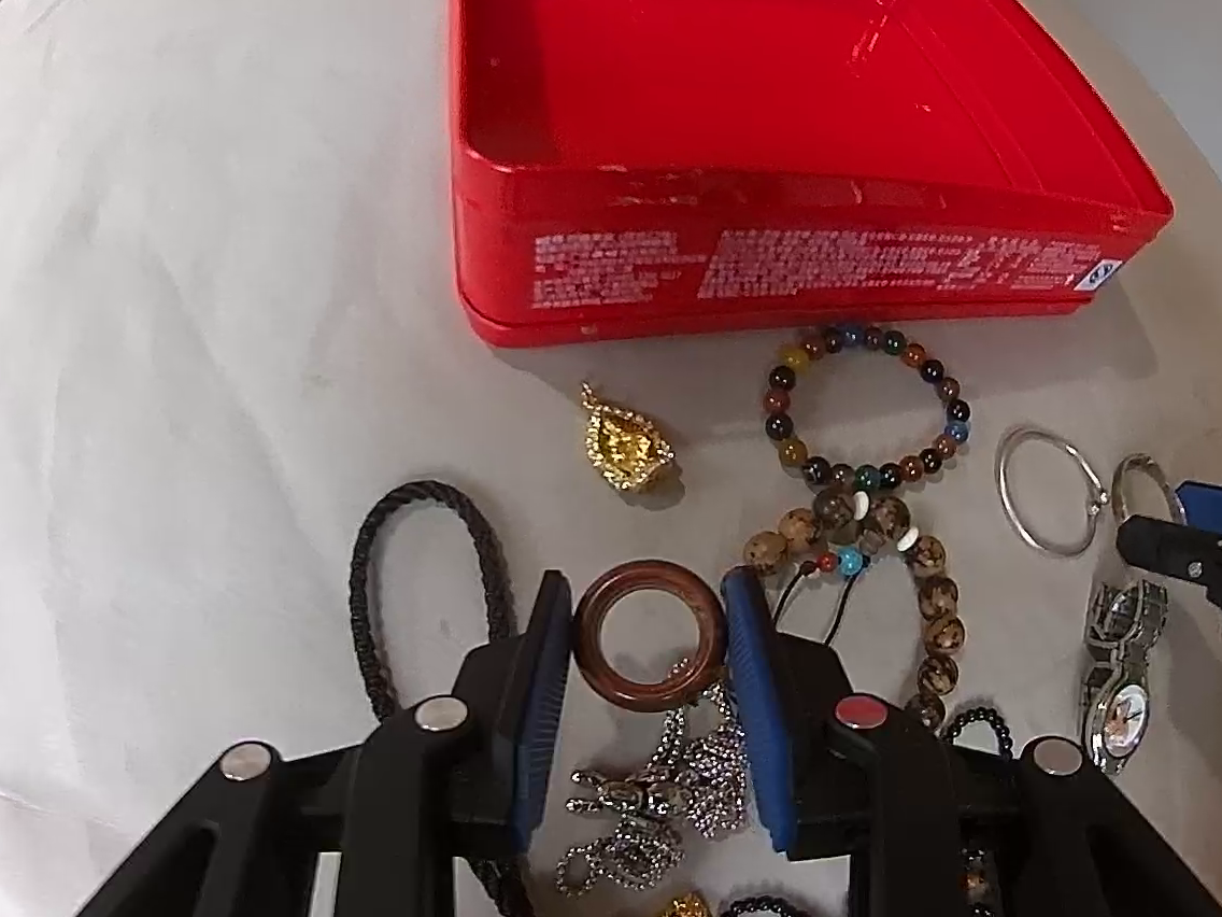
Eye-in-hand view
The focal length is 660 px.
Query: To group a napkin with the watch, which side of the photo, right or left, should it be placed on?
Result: right
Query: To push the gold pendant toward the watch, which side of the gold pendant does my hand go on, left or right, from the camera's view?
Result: left
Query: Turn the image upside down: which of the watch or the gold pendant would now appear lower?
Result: the gold pendant
